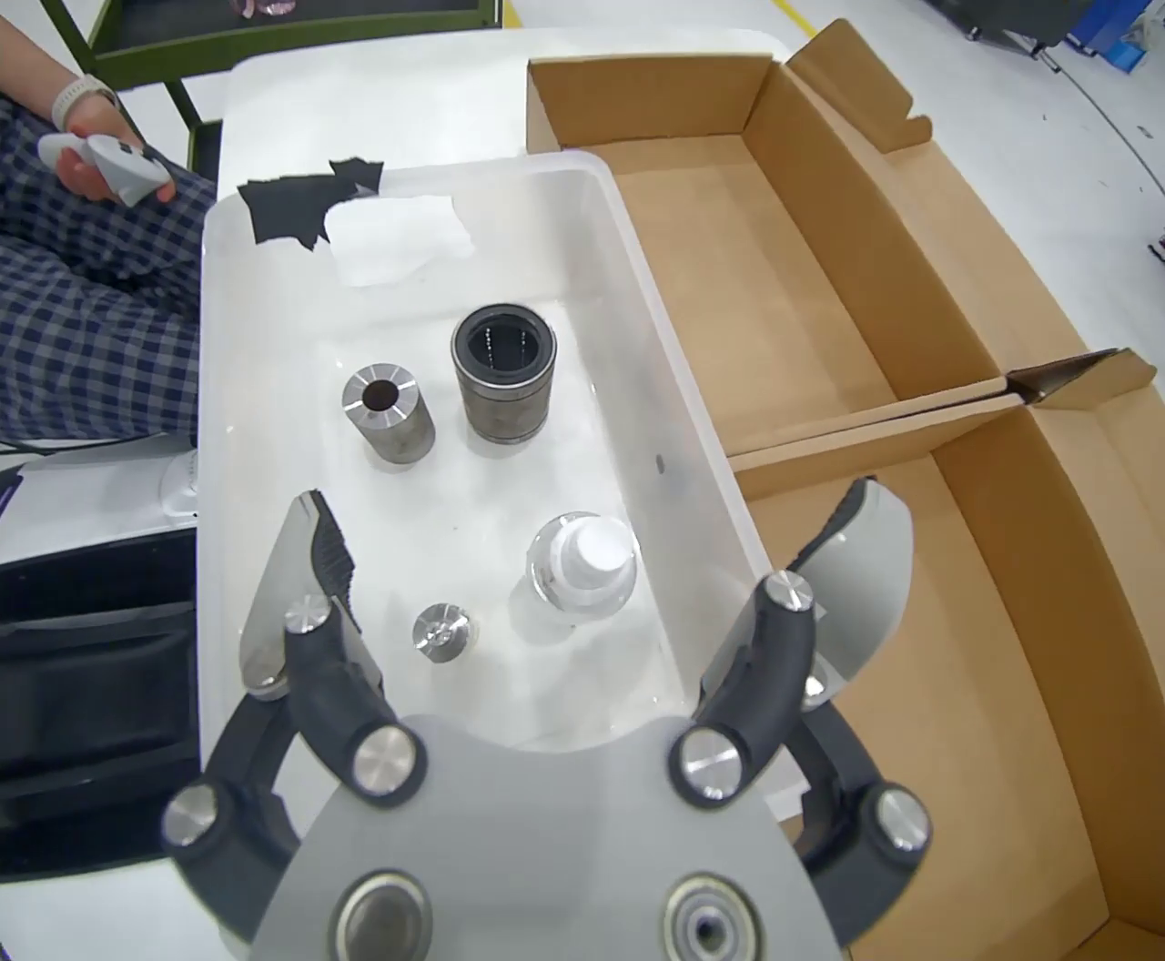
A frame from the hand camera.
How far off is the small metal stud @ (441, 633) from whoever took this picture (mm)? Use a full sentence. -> The depth of the small metal stud @ (441, 633) is 189 mm.
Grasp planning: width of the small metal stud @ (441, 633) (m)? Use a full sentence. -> To grasp the small metal stud @ (441, 633), the gripper must open about 0.025 m.
